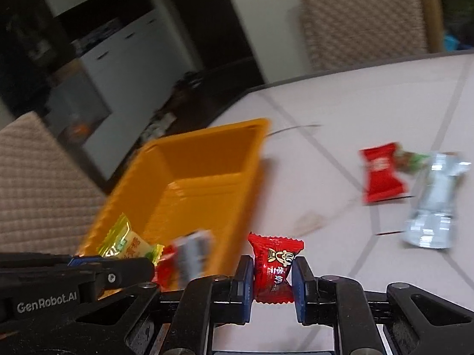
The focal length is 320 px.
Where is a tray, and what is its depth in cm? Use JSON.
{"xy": [200, 199], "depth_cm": 44.2}
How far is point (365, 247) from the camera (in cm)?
30.5
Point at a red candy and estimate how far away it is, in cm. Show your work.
Location: (275, 268)
Edges: (268, 304), (276, 236)
Span in the image = √((276 - 268)² + (304 - 236)²) = 68 px
True span ≈ 3.2 cm
Distance from the camera = focal length · true span / span in the image = 320 · 3.2 / 68 = 15.1 cm
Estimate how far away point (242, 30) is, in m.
2.770
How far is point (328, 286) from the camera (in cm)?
10.0
